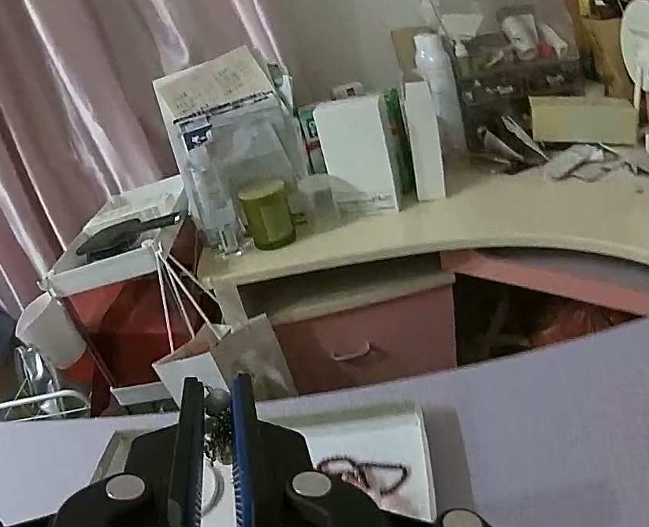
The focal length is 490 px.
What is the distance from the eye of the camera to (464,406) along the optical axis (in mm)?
408

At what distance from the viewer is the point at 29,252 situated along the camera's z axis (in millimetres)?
1012

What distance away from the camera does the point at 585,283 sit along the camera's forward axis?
62.2cm

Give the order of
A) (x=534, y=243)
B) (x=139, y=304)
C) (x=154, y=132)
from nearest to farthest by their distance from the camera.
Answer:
1. (x=534, y=243)
2. (x=139, y=304)
3. (x=154, y=132)

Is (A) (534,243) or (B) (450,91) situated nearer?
(A) (534,243)

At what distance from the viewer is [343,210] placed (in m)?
0.81

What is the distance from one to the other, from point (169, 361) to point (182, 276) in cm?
13.6

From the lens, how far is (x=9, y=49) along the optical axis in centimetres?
84.1

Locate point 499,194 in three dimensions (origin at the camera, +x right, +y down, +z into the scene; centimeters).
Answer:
(29.5, -11.1, 76.7)

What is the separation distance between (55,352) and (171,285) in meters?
0.22

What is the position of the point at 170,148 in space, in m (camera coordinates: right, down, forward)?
(-0.332, -0.256, 1.011)

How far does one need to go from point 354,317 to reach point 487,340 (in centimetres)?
37.8

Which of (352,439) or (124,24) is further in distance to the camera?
(124,24)

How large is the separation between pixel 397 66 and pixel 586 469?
0.90m

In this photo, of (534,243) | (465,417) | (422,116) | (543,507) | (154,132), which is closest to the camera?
(543,507)

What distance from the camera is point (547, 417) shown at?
0.37m

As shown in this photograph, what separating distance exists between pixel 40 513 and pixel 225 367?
0.37 m

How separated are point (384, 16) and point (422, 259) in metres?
0.54

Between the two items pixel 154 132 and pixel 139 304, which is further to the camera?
pixel 154 132

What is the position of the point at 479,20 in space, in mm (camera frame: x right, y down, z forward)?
(337, -481, 869)

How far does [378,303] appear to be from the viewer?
2.601 ft

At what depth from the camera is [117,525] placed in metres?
0.06

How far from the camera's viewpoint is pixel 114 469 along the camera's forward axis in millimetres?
400
